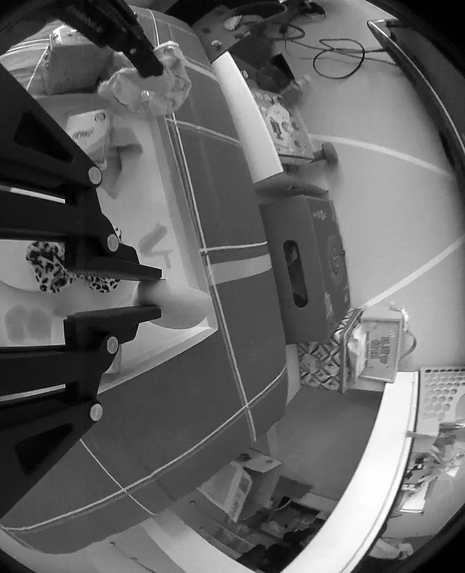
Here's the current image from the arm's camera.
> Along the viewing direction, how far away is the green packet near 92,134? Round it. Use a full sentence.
The green packet near 92,134 is at a depth of 14 centimetres.
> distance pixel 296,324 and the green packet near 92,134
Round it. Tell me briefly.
Straight-line distance, pixel 296,324 to the green packet near 92,134: 50 centimetres.
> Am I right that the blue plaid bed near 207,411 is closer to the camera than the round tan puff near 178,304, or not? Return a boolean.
False
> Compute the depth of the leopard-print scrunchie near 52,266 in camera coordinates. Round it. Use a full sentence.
Looking through the camera, the leopard-print scrunchie near 52,266 is about 12 centimetres away.
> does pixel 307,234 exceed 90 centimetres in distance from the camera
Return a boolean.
False
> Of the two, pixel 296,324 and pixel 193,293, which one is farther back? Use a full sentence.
From the camera's viewpoint, the farther of pixel 296,324 and pixel 193,293 is pixel 296,324.
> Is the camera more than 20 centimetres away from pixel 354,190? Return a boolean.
True
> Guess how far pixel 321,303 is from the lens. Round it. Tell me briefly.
Pixel 321,303 lies at roughly 44 centimetres from the camera.
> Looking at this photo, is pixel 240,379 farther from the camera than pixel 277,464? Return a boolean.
False
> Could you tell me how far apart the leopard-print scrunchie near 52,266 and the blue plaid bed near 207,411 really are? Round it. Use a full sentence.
In the real scene, the leopard-print scrunchie near 52,266 and the blue plaid bed near 207,411 are separated by 24 centimetres, point to point.
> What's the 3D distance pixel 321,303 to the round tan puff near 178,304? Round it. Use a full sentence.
Measured point to point, pixel 321,303 and the round tan puff near 178,304 are 41 centimetres apart.
